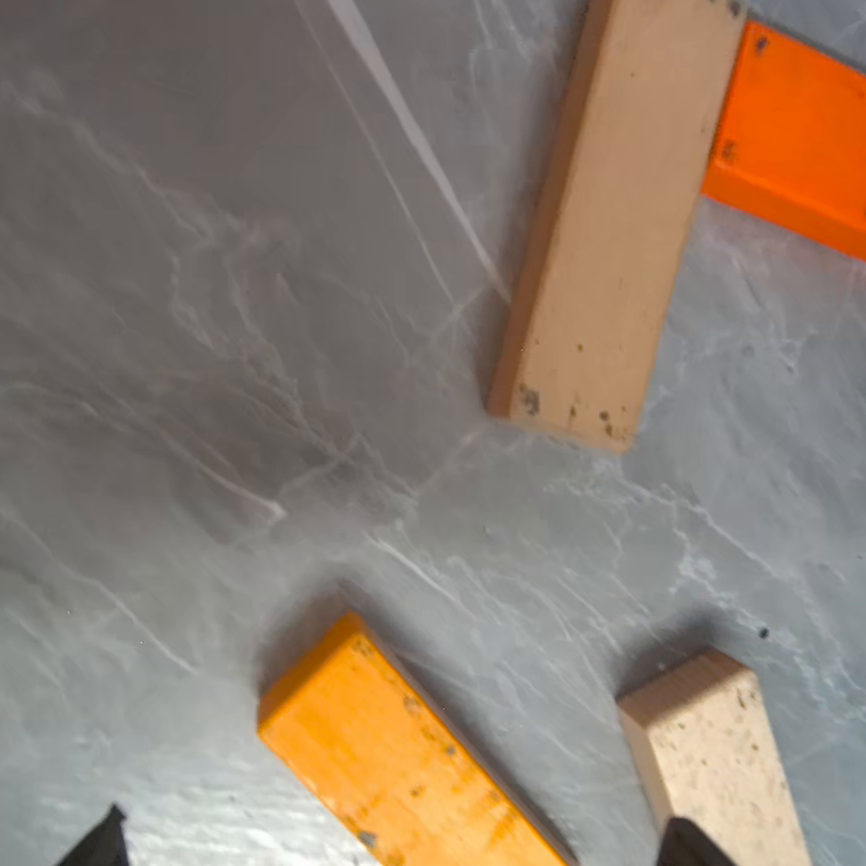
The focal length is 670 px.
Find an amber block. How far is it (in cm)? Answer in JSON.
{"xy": [425, 801], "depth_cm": 14.0}
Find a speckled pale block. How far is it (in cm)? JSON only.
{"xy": [720, 783], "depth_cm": 15.3}
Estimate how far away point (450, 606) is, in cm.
15.1
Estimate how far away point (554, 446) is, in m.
0.152
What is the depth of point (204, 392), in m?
0.137
